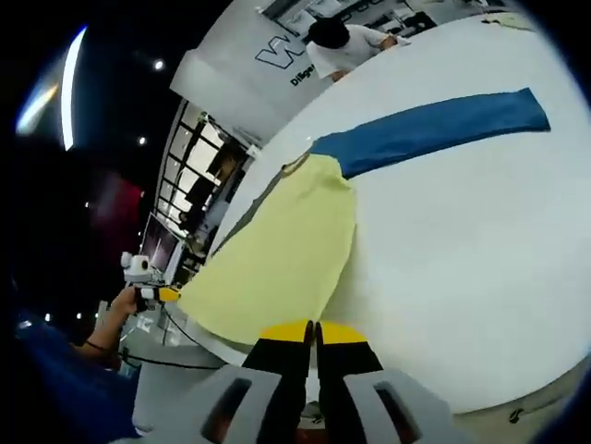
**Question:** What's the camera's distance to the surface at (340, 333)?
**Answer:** Maybe 8.7 centimeters.

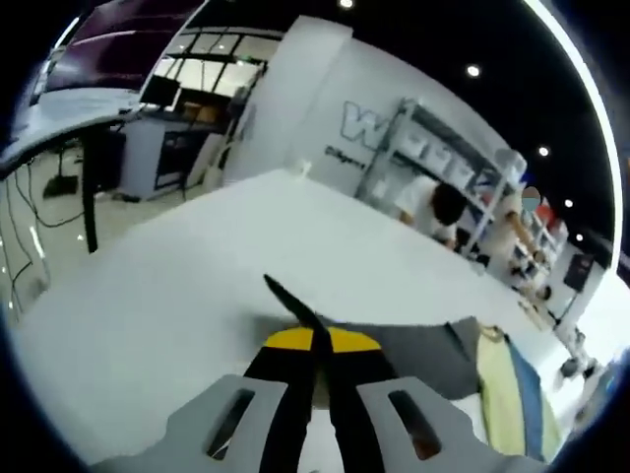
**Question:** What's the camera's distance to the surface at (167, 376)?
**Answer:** Maybe 9.0 centimeters.

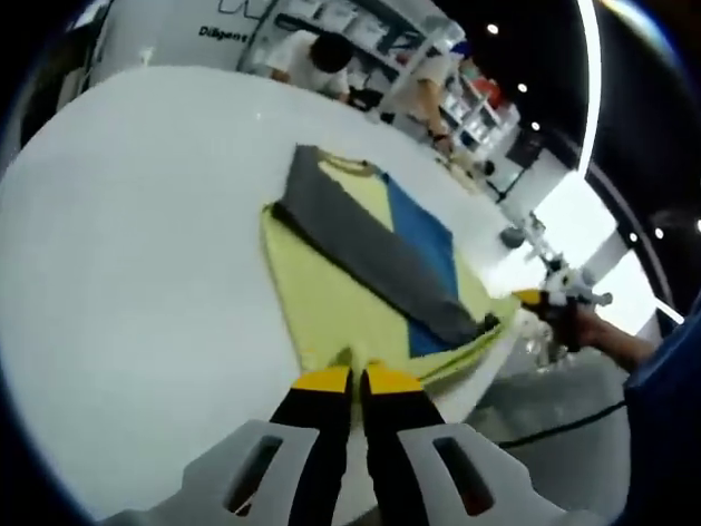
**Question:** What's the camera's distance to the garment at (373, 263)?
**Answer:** Maybe 26.4 centimeters.

